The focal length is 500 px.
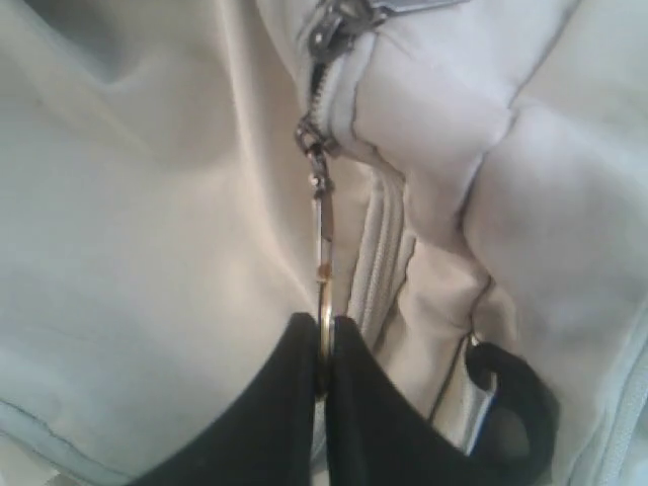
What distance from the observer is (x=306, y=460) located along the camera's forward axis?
63 mm

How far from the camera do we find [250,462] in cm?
6.3

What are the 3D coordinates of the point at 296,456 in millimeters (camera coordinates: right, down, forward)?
(-4, 30, 65)

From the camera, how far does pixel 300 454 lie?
0.217 ft

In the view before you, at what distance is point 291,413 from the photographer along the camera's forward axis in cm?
7.6

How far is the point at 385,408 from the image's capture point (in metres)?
0.08

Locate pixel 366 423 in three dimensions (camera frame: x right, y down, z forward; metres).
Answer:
(0.006, 0.030, 0.074)

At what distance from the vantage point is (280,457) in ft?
0.21

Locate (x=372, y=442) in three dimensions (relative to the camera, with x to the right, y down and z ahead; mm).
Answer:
(7, 31, 69)

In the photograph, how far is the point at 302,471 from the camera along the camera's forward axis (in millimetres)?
62

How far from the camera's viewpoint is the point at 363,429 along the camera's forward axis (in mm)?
72

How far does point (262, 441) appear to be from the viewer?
0.07 meters
